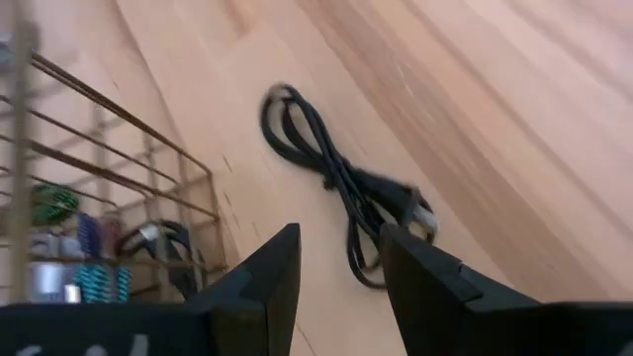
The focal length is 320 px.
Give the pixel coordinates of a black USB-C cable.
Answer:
(336, 178)

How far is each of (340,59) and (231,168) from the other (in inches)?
3.76

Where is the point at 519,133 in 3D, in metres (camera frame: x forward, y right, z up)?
(0.157, 0.102, 0.023)

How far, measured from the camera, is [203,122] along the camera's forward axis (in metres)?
0.219

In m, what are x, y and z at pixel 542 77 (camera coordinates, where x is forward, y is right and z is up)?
(0.159, 0.115, 0.052)

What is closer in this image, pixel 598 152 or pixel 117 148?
pixel 598 152

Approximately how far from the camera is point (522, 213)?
15.0 centimetres

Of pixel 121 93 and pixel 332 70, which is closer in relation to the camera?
pixel 332 70

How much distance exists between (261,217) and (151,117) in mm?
120

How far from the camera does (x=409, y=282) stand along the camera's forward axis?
8.3cm

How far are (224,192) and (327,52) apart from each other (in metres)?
0.109

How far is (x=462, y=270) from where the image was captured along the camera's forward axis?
7.2cm

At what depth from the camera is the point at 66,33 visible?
290 millimetres

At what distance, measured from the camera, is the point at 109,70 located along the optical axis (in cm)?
26.1

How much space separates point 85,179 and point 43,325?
0.253 meters

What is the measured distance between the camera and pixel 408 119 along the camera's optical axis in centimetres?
17.6

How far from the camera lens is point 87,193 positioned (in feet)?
0.784

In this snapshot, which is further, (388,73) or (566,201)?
(388,73)
